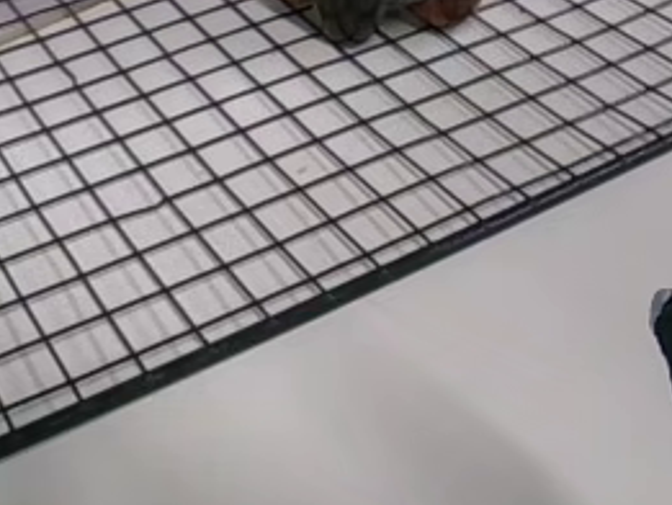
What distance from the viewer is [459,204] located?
8.39 inches

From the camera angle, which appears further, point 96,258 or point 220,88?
point 220,88

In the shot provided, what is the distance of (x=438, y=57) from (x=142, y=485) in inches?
5.37

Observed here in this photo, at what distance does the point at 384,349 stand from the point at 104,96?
4.01 inches

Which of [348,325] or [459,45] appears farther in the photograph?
[459,45]

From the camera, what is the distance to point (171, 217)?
21.1 cm

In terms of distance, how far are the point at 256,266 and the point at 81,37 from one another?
9.8cm

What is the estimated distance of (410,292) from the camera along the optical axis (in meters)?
0.20

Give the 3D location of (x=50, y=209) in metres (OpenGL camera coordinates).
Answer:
(-0.061, 0.009, -0.212)

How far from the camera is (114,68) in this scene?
251 mm

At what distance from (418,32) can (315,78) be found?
33 mm

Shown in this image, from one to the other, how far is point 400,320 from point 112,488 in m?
0.06

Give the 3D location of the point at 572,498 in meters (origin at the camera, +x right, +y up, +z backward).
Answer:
(0.037, -0.039, -0.164)

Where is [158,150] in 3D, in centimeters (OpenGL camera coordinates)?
(-4.0, 2.3, -22.7)

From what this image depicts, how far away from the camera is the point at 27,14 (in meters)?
0.27

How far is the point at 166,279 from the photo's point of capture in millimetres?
198

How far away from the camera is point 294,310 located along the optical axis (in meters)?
0.19

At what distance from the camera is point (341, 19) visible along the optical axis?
0.25 m

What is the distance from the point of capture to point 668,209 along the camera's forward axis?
0.691ft

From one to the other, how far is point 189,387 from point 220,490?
0.072ft
